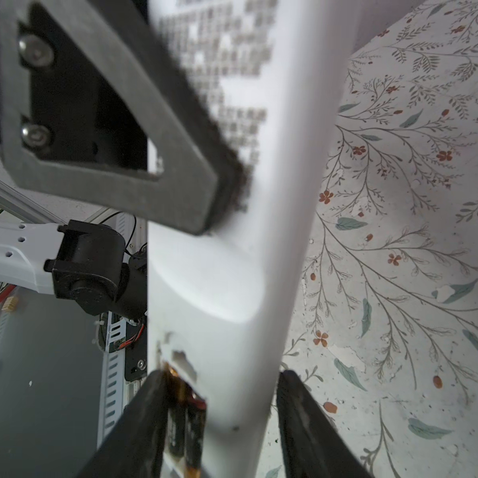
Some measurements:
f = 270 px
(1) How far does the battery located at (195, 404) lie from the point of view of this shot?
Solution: Roughly 8.1 cm.
